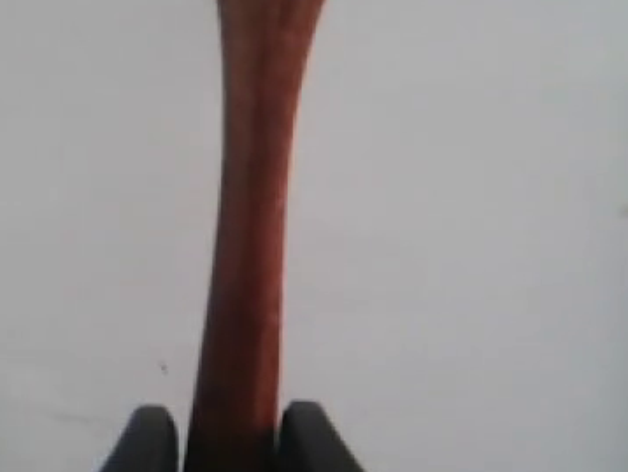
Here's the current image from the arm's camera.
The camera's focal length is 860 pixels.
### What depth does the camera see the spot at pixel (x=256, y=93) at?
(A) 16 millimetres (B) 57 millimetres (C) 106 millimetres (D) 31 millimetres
(C) 106 millimetres

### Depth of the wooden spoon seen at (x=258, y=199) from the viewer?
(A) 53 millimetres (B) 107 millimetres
(B) 107 millimetres

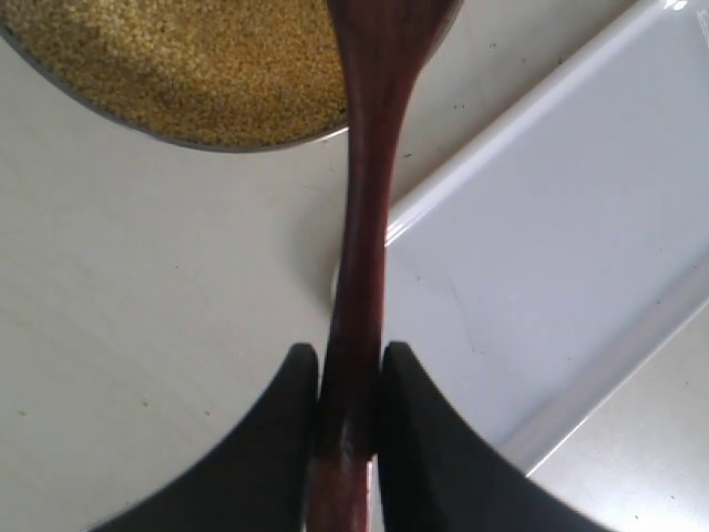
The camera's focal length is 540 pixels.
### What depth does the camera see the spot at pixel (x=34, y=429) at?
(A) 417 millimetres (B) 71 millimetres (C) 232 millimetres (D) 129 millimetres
(C) 232 millimetres

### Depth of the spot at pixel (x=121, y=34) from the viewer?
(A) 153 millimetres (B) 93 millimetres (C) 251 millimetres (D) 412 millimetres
(A) 153 millimetres

